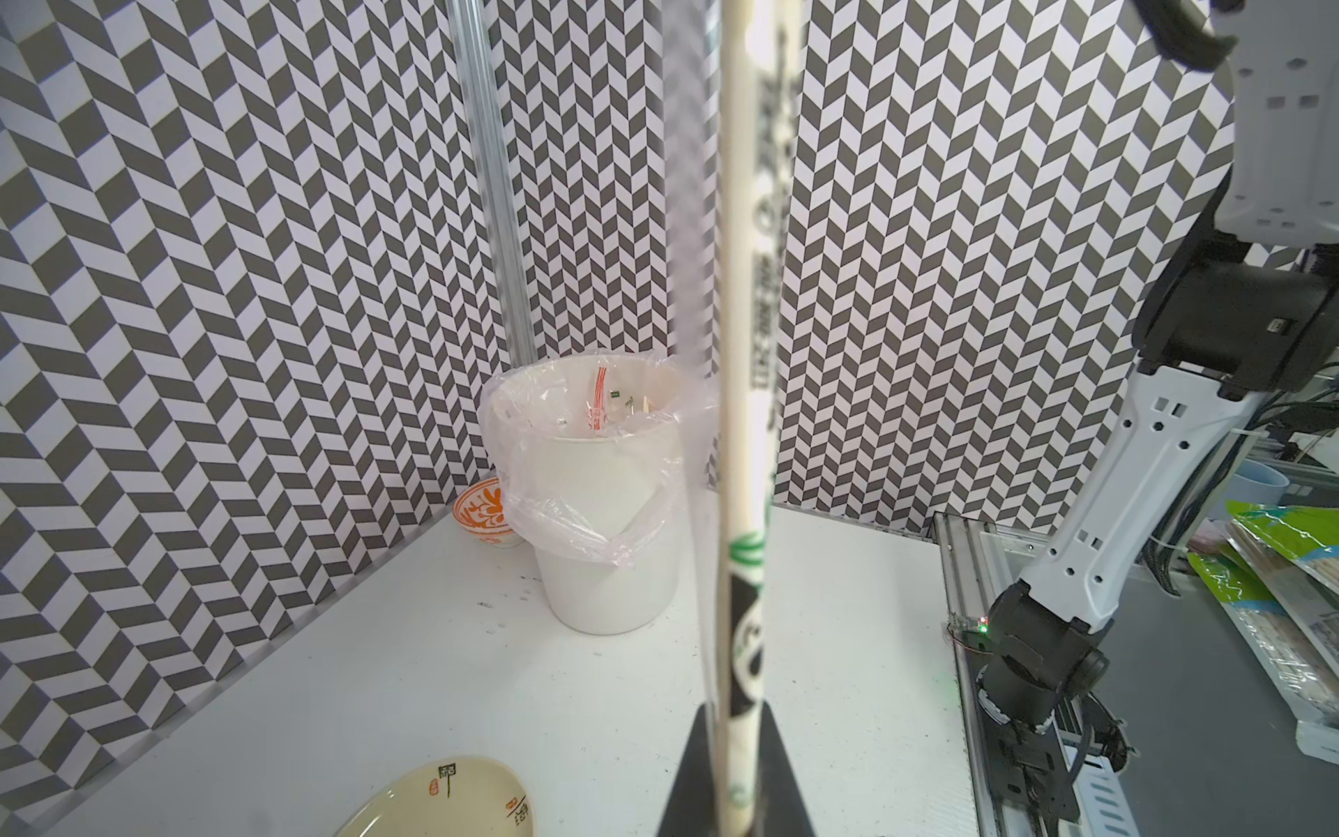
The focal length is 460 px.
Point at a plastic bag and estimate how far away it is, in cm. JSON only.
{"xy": [593, 478], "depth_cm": 39.0}
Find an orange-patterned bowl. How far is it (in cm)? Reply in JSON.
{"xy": [476, 510], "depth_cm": 59.8}
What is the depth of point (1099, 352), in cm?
56.4
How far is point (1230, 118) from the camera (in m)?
0.446
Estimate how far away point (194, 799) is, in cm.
38.1
